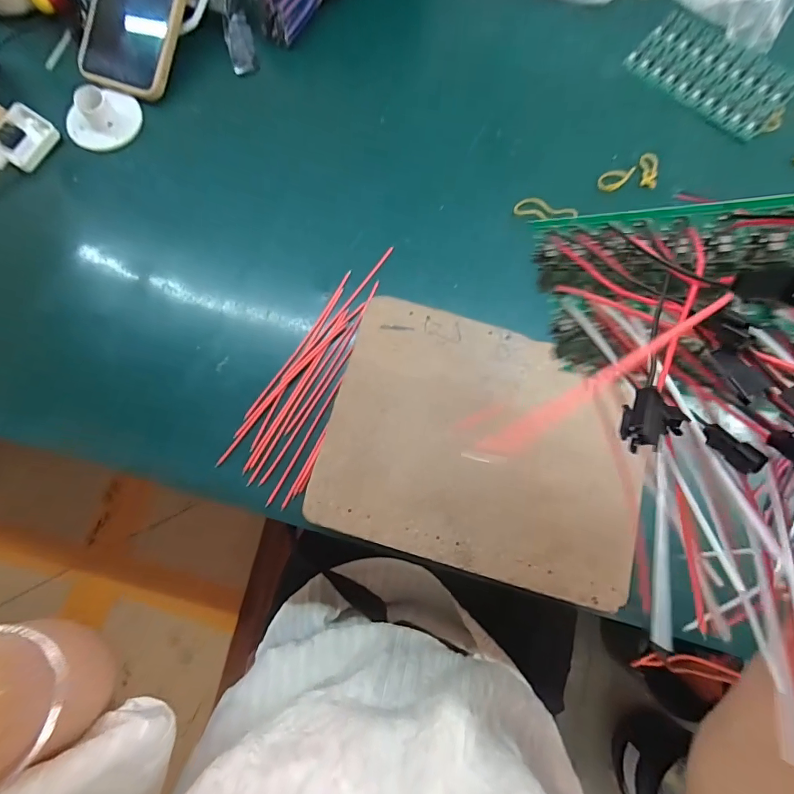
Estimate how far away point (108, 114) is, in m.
0.369
